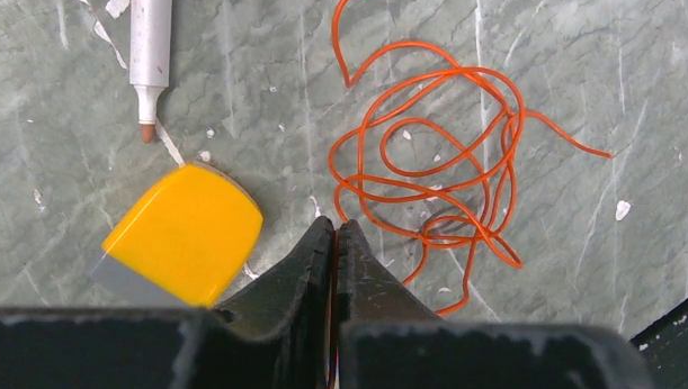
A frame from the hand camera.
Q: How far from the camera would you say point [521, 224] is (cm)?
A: Approx. 22.9 centimeters.
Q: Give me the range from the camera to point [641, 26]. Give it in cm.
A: Approx. 22.3 centimeters.
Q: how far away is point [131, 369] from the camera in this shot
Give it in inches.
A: Approx. 1.3 inches.
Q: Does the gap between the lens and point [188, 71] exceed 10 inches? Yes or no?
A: No.
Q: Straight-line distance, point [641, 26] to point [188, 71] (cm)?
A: Approx. 20.8 centimeters.
